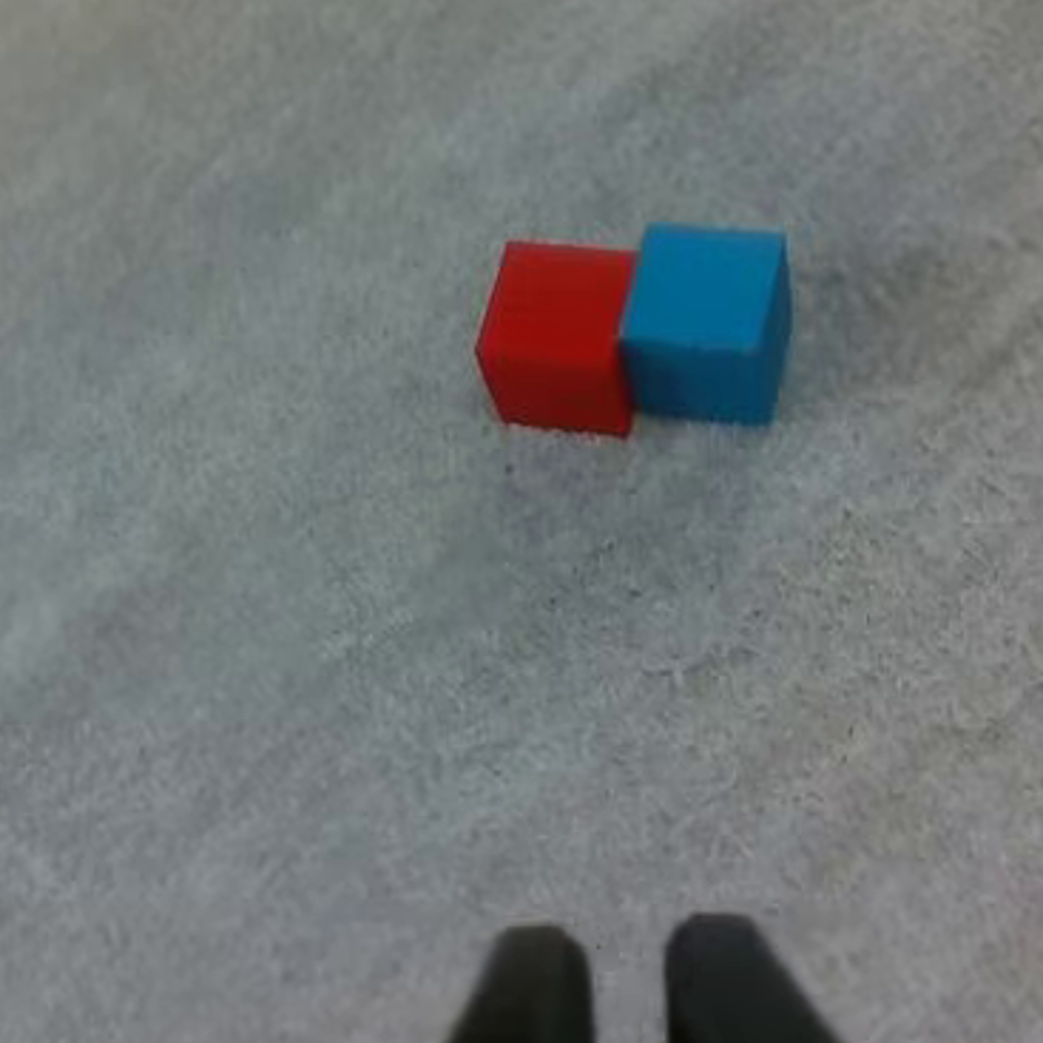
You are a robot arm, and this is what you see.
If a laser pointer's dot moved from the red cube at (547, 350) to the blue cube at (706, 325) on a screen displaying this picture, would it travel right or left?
Right.
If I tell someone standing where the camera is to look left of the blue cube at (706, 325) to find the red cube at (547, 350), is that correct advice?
Yes.
